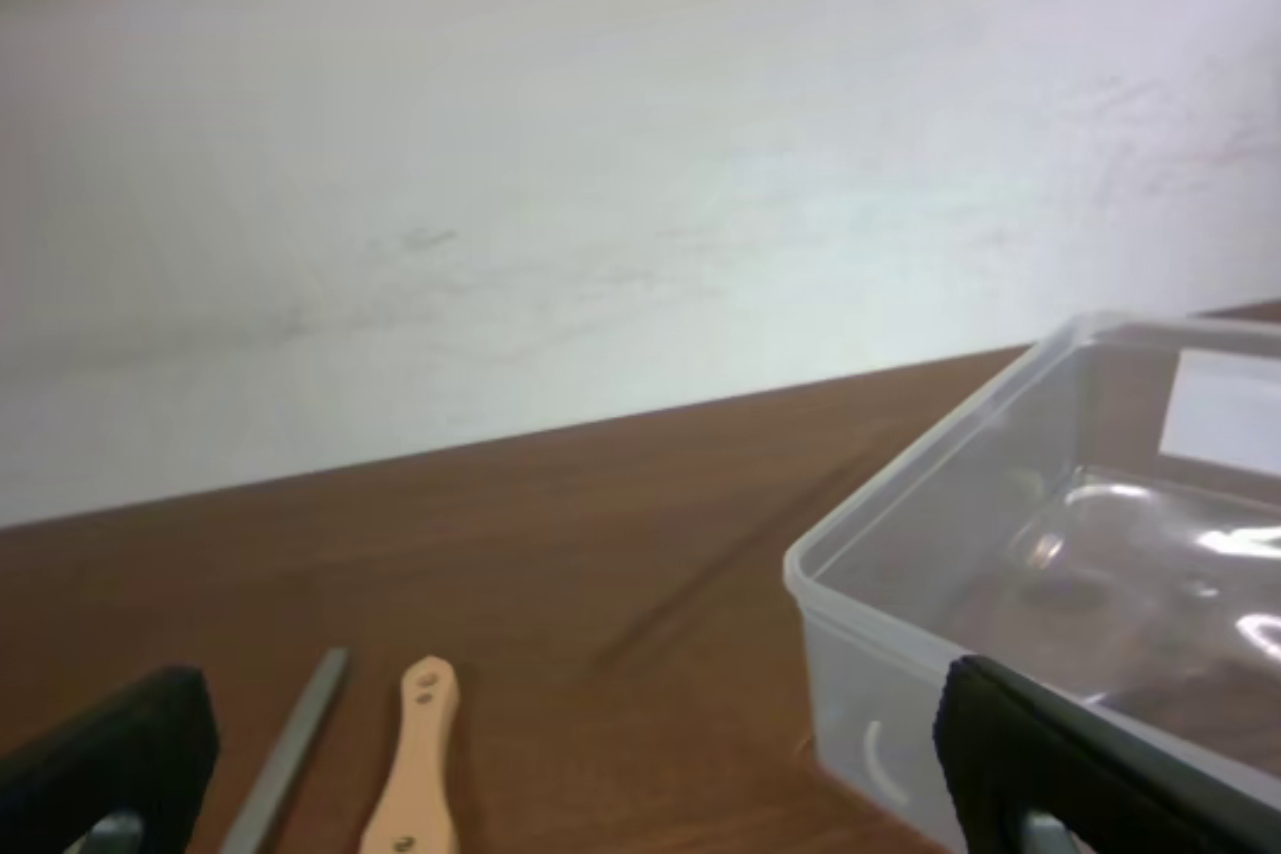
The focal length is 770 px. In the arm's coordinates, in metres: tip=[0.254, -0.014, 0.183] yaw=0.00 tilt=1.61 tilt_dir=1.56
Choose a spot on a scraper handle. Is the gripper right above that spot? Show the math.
Scraper handle: pixel (409, 765)
Going straight down, the gripper lands: below the picture
Gap right in the picture ≈ -0.097 m
Gap up in the picture ≈ 0.164 m
Picture right, in the arm's axes = (cos(yaw), sin(yaw)) = (cos(0.00), sin(0.00)) = (1.000, 0.000)
Picture up, in the arm's axes = (-sin(yaw), cos(yaw)) = (0.000, 1.000)
Move = gap right × picture right + gap up × picture up = -0.097 × (1.000, 0.000) + 0.164 × (0.000, 1.000) = (-0.097, 0.164) m
Goal = tip + move = (0.254, -0.014) + (-0.097, 0.164) = (0.157, 0.150) m
Length of the move = √((-0.097)² + 0.164²) = 0.191 m
Lined up (within 0.02 m)? 0.191 ≥ 0.02, so no
